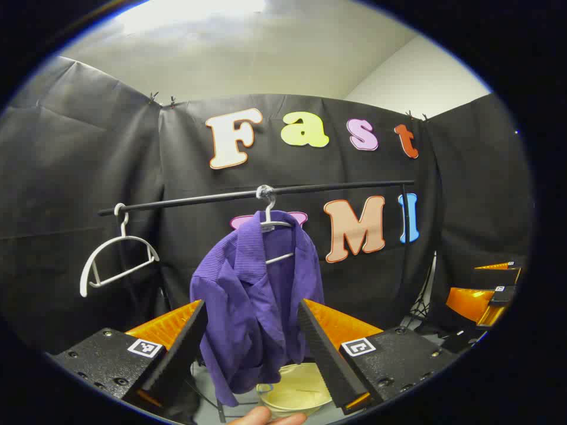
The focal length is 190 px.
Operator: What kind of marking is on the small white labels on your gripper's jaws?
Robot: Black-and-white square marker patterns
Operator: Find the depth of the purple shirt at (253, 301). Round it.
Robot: approx. 30 centimetres
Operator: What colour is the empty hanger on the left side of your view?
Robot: The empty hanger is white.
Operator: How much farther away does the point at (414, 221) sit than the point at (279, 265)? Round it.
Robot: approx. 29 centimetres
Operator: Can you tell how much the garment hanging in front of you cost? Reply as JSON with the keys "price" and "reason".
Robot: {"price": null, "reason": "The photo doesn't show what the garment cost, so I can't tell."}
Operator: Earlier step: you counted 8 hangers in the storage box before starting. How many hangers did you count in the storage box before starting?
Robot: I counted 8 hangers in the storage box.
